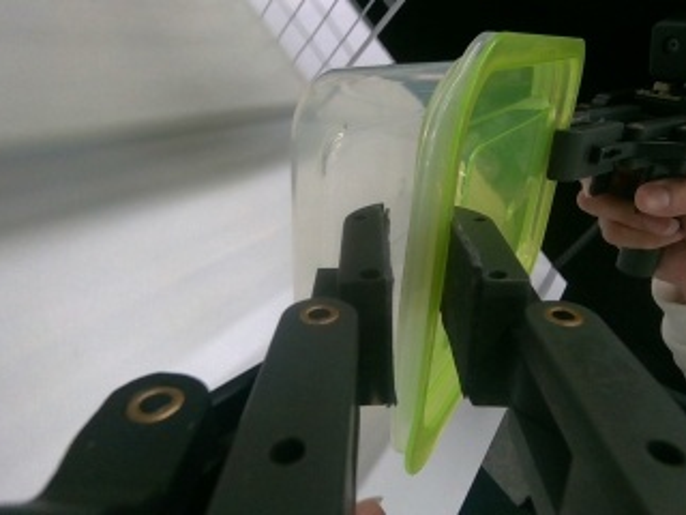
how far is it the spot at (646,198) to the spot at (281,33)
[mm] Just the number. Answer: 360
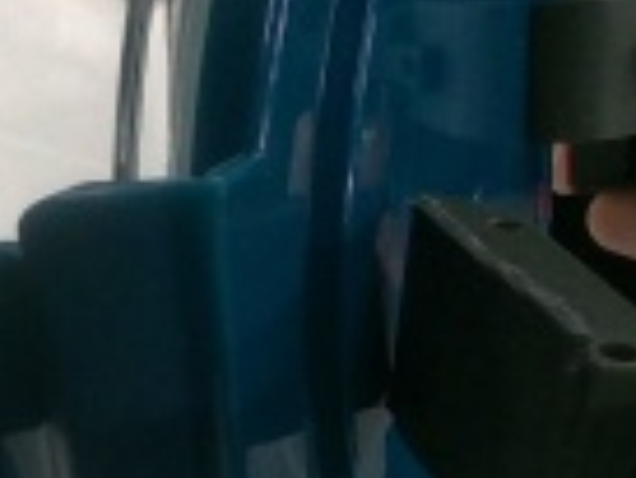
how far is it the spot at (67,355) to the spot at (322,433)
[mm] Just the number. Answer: 33
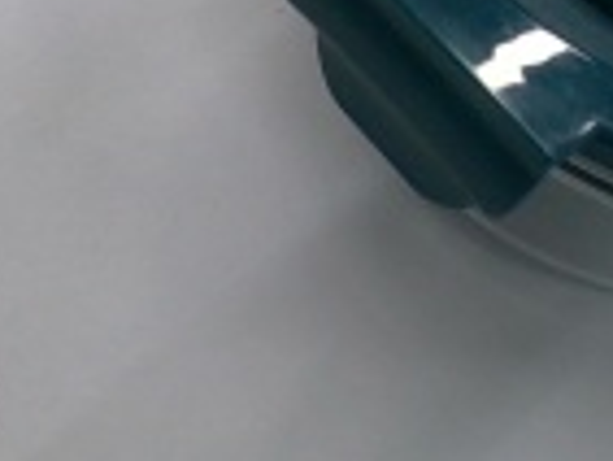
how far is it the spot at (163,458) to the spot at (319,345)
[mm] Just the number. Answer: 35
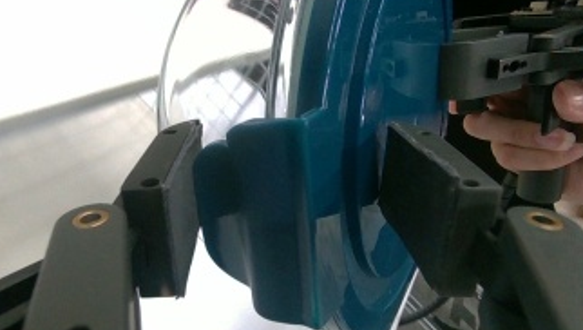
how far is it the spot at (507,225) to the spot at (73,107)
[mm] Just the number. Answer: 438
